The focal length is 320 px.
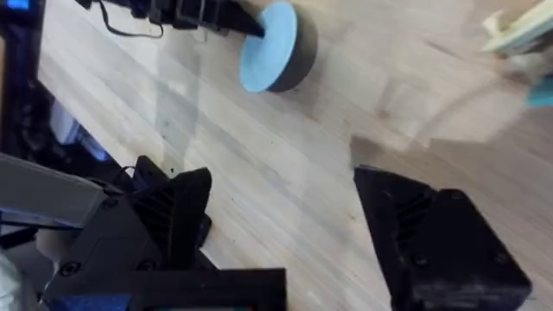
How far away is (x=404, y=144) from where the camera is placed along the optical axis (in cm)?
34.3

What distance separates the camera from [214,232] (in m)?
0.53

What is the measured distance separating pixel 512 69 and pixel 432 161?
10.8 centimetres

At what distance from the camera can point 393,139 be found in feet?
1.14

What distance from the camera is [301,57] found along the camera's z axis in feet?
1.29

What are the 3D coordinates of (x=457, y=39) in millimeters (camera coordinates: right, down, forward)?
(170, -108, 304)

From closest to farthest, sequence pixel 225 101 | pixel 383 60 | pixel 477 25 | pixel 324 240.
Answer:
pixel 477 25 < pixel 383 60 < pixel 324 240 < pixel 225 101

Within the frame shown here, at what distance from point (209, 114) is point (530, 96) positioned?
394 millimetres

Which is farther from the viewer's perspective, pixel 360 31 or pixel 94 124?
pixel 94 124

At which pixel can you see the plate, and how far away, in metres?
[269, 45], 0.392 metres

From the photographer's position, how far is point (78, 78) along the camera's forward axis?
27.20 inches

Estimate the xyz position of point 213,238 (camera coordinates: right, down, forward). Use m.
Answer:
(-0.112, 0.146, 0.530)

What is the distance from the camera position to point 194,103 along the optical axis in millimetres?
508

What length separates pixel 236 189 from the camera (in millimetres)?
486

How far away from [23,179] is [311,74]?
35.4 cm

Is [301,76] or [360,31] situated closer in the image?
[360,31]

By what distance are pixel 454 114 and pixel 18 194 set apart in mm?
477

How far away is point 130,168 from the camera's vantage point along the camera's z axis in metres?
0.61
